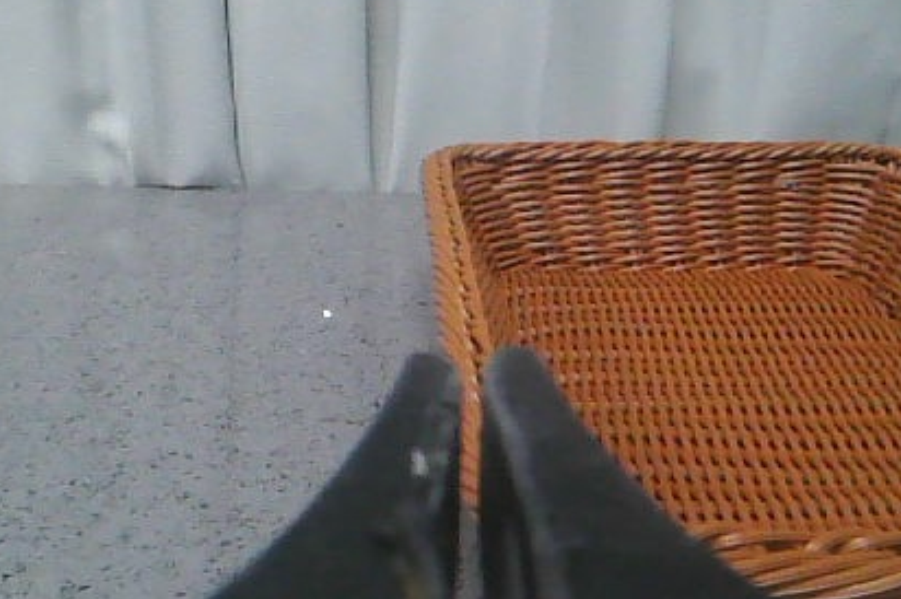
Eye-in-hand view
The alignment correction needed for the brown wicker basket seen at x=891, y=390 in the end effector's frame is 0.16 m right and 0.14 m down.
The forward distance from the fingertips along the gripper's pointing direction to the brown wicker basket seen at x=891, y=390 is 0.25 m.
